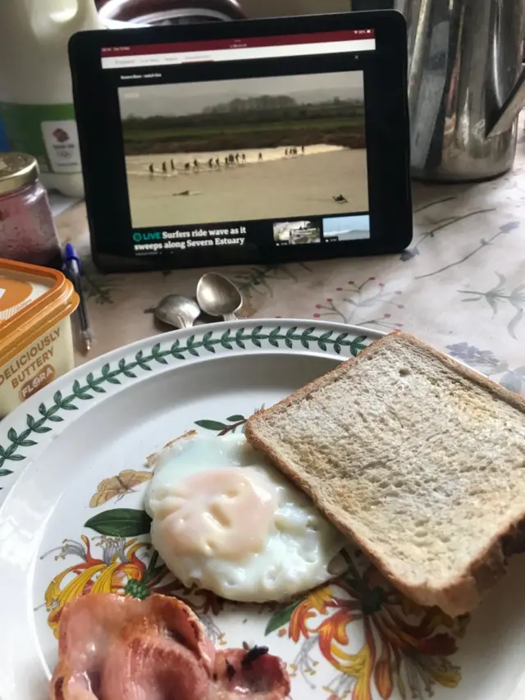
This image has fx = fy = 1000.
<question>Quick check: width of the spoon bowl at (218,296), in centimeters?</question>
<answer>approximately 3 centimeters</answer>
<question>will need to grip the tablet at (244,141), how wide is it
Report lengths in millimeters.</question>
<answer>approximately 224 millimeters</answer>
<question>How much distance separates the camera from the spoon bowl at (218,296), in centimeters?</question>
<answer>approximately 68 centimeters</answer>
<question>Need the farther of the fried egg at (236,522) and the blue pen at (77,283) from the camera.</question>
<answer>the blue pen</answer>
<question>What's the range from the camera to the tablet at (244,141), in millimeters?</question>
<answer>approximately 692 millimeters</answer>
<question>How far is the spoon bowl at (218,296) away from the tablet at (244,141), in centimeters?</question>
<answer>approximately 11 centimeters</answer>
